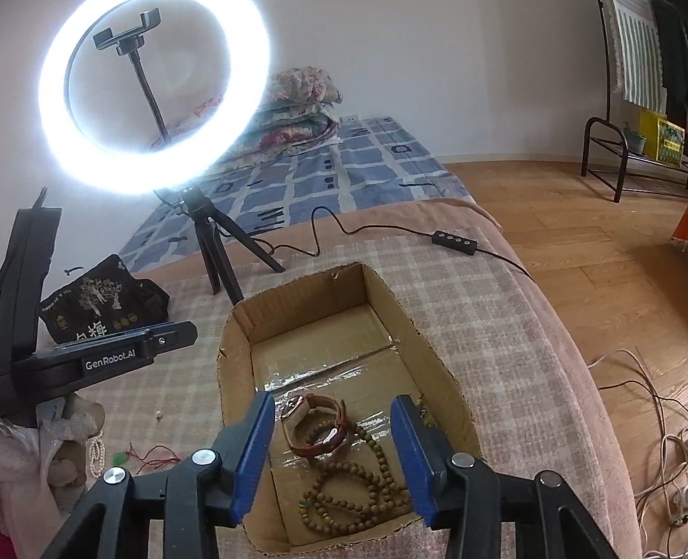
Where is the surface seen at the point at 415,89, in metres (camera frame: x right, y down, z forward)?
(0.364, -0.972, 1.333)

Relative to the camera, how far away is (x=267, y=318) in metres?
0.350

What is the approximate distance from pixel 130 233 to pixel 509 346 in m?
1.129

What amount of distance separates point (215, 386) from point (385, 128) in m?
1.169

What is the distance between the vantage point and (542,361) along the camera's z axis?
0.867 ft

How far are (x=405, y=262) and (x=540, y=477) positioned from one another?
0.381 metres

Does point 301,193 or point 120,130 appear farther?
point 120,130

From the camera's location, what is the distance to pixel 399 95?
1.355 metres

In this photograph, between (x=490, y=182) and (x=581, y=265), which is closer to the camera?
(x=581, y=265)

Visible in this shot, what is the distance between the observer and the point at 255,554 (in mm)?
173

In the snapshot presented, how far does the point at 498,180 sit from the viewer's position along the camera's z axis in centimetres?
134.3

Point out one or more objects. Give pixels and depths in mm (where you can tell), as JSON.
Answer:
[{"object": "green bead", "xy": [120, 458], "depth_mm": 254}, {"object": "red-strap watch", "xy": [321, 422], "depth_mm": 262}, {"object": "open cardboard box", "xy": [432, 356], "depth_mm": 236}, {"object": "wooden bead necklace", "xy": [352, 492]}]

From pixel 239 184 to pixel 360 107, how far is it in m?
0.834

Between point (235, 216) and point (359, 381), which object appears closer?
point (359, 381)

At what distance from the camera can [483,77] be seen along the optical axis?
125.5 centimetres

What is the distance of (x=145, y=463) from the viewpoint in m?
0.247

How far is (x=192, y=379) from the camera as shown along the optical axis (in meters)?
0.337

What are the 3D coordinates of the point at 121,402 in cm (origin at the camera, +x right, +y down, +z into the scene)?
(-31.0, 16.2, 32.4)
